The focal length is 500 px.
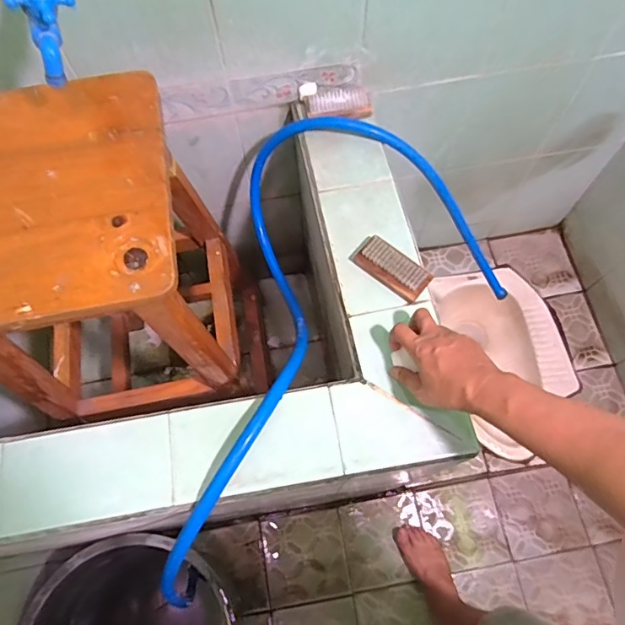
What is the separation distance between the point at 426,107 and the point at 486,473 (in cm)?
82.6

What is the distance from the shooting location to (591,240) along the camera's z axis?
1289mm

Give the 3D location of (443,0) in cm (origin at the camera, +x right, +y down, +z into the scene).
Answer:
(18.5, -44.1, 70.5)

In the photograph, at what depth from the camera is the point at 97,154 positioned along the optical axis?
53.7cm

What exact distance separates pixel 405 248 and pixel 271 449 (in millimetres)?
328

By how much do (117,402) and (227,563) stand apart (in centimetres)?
71.2

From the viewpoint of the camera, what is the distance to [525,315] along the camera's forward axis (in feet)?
4.315

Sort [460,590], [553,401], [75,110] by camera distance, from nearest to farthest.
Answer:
[553,401] → [75,110] → [460,590]

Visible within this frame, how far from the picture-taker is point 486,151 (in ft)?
3.535

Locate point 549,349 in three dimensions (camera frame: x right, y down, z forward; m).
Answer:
(0.594, 0.093, 1.256)

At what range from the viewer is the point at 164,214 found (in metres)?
0.503

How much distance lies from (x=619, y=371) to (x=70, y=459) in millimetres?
1235

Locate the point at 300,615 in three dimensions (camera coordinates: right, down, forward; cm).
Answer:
(-2.9, 75.2, 124.5)

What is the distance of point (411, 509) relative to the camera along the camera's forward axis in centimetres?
131.7

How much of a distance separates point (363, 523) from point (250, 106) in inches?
39.81

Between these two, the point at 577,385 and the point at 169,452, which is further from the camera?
the point at 577,385

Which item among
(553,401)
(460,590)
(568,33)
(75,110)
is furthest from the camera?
(460,590)

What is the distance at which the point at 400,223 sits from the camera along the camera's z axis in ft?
2.342

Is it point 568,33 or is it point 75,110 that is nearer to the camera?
point 75,110

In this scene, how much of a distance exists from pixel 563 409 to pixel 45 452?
0.575 metres

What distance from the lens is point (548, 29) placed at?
781 millimetres

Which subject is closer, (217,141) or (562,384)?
(217,141)

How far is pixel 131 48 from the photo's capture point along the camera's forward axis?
66.8cm
